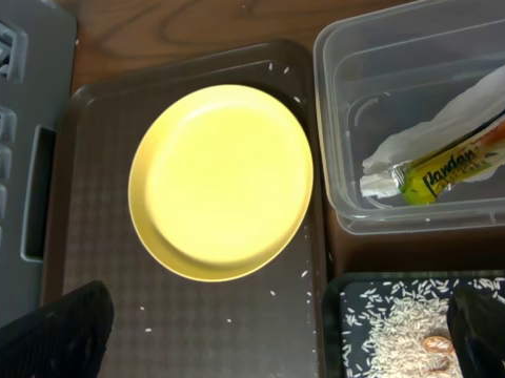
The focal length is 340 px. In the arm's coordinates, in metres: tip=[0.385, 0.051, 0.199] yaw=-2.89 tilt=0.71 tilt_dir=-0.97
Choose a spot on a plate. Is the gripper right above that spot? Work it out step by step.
Plate: at (221, 176)
Where the gripper would land: (345, 282)
Gap right in the picture ≈ -0.115 m
Gap up in the picture ≈ 0.098 m
Picture right, in the arm's axes = (cos(yaw), sin(yaw)) = (cos(-2.89), sin(-2.89)) = (-0.969, -0.249)
Picture up, in the arm's axes = (-sin(yaw), cos(yaw)) = (0.249, -0.969)
Move = gap right * picture right + gap up * picture up = -0.115 * (-0.969, -0.249) + 0.098 * (0.249, -0.969) = (0.136, -0.066) m
New position = tip + move = (0.385, 0.051) + (0.136, -0.066) = (0.521, -0.015) m
Length of the move = sqrt(0.136^2 + (-0.066)^2) = 0.151 m
Lined up (within 0.02 m)? 0.151 >= 0.02, so no
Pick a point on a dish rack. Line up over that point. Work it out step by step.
Dish rack: at (8, 45)
Where the gripper would land: (345, 282)
Gap right in the picture ≈ -0.339 m
Gap up in the picture ≈ 0.243 m
Picture right, in the arm's axes = (cos(yaw), sin(yaw)) = (cos(-2.89), sin(-2.89)) = (-0.969, -0.249)
Picture up, in the arm's axes = (-sin(yaw), cos(yaw)) = (0.249, -0.969)
Move = gap right * picture right + gap up * picture up = -0.339 * (-0.969, -0.249) + 0.243 * (0.249, -0.969) = (0.389, -0.151) m
New position = tip + move = (0.385, 0.051) + (0.389, -0.151) = (0.774, -0.100) m
Length of the move = sqrt(0.389^2 + (-0.151)^2) = 0.417 m
Lined up before moving (within 0.02 m)? 0.417 >= 0.02, so no
